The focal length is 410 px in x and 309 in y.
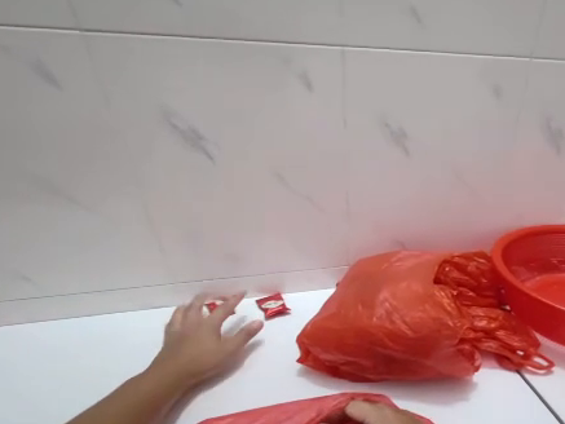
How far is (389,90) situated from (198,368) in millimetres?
483

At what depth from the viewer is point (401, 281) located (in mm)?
441

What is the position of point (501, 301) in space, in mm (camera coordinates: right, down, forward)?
(320, 177, 537)

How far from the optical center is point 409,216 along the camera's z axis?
0.621 meters

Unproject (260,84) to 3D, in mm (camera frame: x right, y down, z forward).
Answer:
(-18, -189, 514)

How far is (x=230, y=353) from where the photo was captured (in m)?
0.503

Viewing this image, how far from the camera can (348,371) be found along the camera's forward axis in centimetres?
45.2

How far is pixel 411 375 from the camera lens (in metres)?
0.422

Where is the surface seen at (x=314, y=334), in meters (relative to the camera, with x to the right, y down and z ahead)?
(0.034, 0.176, 0.441)

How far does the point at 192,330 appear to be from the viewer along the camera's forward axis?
538mm

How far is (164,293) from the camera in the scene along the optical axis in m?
0.676

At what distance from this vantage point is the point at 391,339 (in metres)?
0.391

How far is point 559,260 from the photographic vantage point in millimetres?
683
